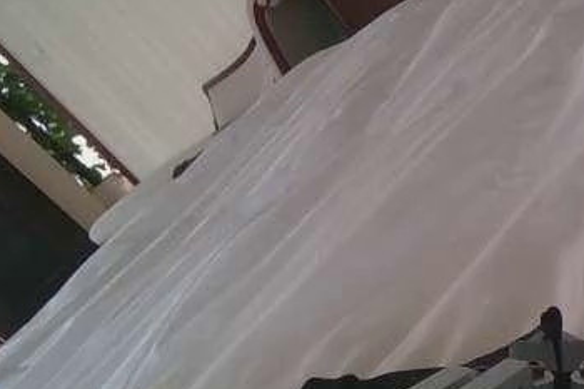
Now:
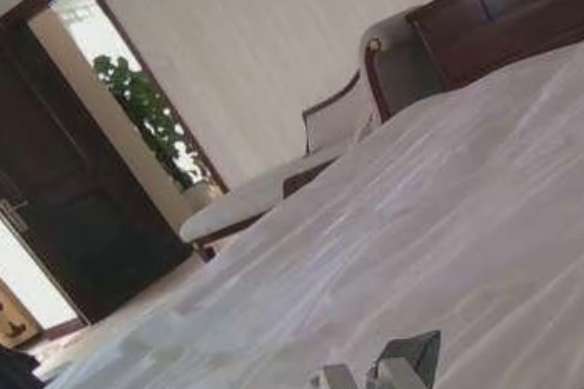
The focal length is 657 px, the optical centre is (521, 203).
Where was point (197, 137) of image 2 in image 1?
[89, 127]
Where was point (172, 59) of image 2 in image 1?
[40, 43]
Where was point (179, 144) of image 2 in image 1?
[78, 138]
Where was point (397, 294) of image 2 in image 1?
[234, 343]
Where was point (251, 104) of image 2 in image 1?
[142, 84]
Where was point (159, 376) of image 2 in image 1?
out of view
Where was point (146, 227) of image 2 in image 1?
[54, 234]
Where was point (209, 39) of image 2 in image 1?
[79, 17]
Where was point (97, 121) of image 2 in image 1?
out of view
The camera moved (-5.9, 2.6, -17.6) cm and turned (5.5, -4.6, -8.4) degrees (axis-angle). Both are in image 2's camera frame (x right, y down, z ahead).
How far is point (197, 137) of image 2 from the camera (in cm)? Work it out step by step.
Match in image 1: (89, 127)
Lens distortion: small
Without the rotation = (89, 127) rotated by (-5.5, 4.6, 8.4) degrees = (175, 137)
Shift in x = 175 - 197 = -22 px
Pixels from centre = 175 - 521 = -346 px
Depth = (focal length · move right - pixels from centre · move ahead) / shift = (657 · (-5.9) - (-346) · (-17.6)) / (-22) = (-3876.3 - 6089.6) / (-22) = -9965.9 / (-22) = 453.0 cm
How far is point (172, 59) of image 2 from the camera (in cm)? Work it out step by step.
Match in image 1: (40, 43)
Lens distortion: small
Without the rotation = (40, 43) rotated by (-5.5, 4.6, 8.4) degrees = (147, 55)
Shift in x = 147 - 172 = -25 px
Pixels from centre = 147 - 521 = -374 px
Depth = (focal length · move right - pixels from centre · move ahead) / shift = (657 · (-5.9) - (-374) · (-17.6)) / (-25) = (-3876.3 - 6582.4) / (-25) = -10458.7 / (-25) = 418.3 cm
